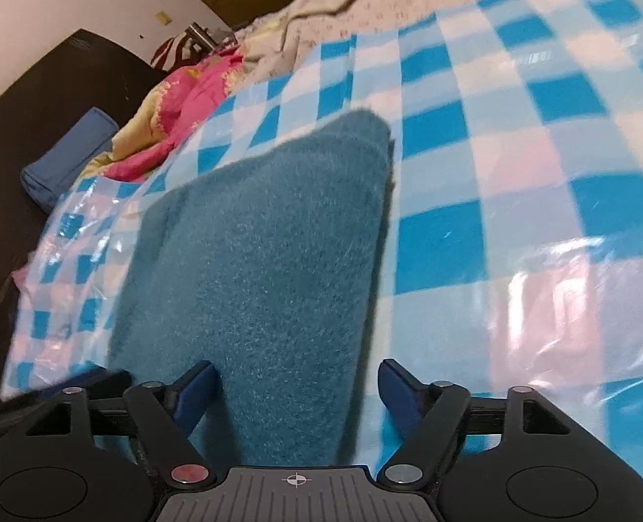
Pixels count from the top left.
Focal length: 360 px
Query: distance from camera to the checked sheet located at (517,176)? No need to be exact.
Result: I'd estimate 19 cm.
Query: Which sits in front relative to the camera, the surface at (290,200) or the surface at (390,375)?
Result: The surface at (390,375), I think.
Query: At what distance from the camera does the surface at (554,149) appear? No need to be exact.
Result: Estimated at 18 cm.
Query: distance from camera to the surface at (374,192)? No need to be exact.
Result: I'd say 21 cm.
